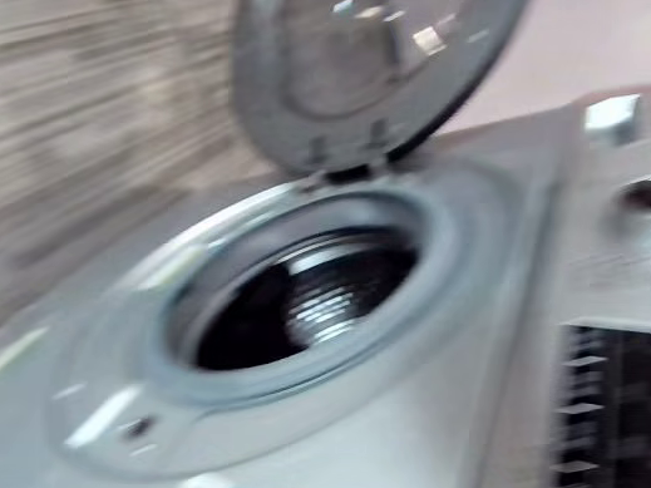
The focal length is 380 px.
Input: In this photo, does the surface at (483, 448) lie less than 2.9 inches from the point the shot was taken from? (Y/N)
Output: N.
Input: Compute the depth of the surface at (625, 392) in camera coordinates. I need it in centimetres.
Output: 15.2
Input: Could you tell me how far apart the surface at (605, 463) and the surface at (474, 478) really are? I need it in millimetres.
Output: 47
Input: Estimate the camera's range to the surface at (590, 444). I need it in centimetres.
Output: 13.8
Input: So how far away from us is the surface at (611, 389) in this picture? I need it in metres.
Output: 0.154
